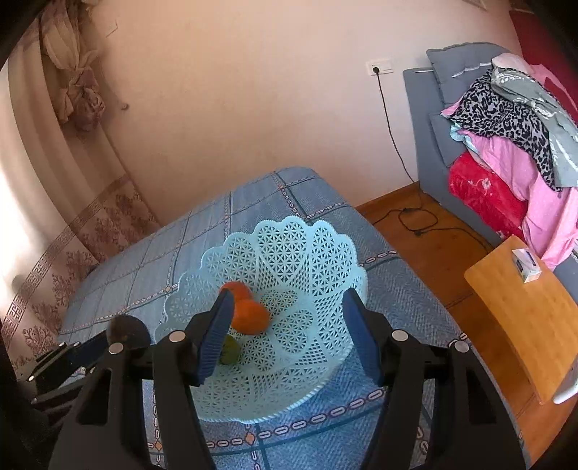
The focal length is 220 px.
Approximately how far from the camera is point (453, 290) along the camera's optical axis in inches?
31.45

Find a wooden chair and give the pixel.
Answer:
[531, 317]

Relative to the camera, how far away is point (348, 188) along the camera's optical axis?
1321 millimetres

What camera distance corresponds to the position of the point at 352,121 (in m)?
1.088

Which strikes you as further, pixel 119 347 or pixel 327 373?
pixel 327 373

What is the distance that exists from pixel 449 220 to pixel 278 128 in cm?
114.8

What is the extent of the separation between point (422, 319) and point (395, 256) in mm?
86

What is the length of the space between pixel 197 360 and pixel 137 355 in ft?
0.085

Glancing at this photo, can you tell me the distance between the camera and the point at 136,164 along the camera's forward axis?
97.1 centimetres

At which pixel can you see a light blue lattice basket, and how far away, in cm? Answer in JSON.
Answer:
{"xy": [289, 253], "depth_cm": 25.3}

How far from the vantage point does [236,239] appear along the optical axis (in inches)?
10.66

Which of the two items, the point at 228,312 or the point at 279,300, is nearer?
the point at 228,312

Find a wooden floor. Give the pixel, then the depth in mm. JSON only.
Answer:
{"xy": [435, 256], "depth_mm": 977}

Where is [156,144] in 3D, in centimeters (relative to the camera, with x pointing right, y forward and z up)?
(-68.5, 94.9, 49.1)

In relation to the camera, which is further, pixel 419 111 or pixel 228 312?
pixel 419 111

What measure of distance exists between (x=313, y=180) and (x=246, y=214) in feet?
0.476

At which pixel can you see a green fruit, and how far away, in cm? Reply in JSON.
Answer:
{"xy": [230, 349], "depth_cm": 18.2}

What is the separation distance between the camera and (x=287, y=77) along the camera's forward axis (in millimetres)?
906

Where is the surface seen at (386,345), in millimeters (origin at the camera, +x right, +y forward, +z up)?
(37, 70, -40)

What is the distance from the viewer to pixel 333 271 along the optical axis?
8.01 inches

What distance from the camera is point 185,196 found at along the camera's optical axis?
1.144m
